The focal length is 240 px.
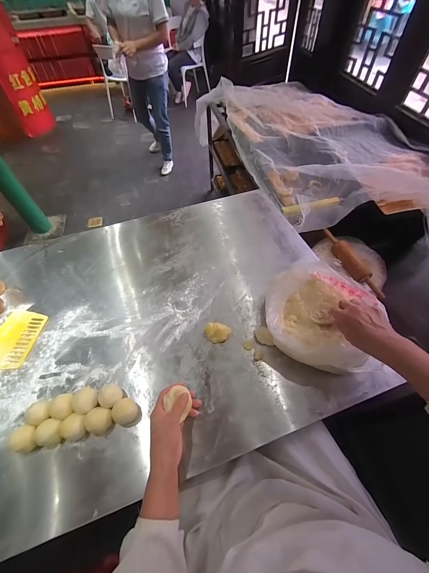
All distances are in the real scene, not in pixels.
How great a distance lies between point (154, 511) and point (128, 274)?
0.561m

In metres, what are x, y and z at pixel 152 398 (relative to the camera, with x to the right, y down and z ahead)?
(-0.139, 0.250, 0.537)

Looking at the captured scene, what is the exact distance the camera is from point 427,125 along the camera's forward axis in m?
1.033

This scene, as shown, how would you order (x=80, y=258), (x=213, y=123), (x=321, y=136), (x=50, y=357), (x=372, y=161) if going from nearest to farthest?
(x=50, y=357), (x=80, y=258), (x=372, y=161), (x=321, y=136), (x=213, y=123)

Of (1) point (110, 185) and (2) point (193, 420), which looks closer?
(2) point (193, 420)

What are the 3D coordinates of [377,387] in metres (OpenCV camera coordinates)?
(0.368, 0.227, 0.542)

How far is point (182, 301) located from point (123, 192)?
204.2cm

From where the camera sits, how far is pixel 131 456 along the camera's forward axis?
0.493 meters

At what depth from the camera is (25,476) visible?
1.529 ft

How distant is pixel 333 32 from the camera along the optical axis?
1.465 m

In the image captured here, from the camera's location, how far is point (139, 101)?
2.141m

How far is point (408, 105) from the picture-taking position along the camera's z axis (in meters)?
1.132

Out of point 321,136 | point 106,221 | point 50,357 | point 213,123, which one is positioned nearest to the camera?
point 50,357

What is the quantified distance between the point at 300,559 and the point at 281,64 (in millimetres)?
2723

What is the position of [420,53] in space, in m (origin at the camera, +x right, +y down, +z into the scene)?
(0.893, -1.009, 1.043)

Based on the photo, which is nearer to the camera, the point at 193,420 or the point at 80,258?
the point at 193,420

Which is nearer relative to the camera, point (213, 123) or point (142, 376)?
point (142, 376)

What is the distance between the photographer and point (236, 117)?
1314 mm

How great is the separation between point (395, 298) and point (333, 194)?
0.488 m

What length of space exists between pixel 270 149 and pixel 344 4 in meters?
1.038

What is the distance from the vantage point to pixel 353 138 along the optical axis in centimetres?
118.4

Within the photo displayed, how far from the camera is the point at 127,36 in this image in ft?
5.629

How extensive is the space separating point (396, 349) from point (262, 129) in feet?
4.059
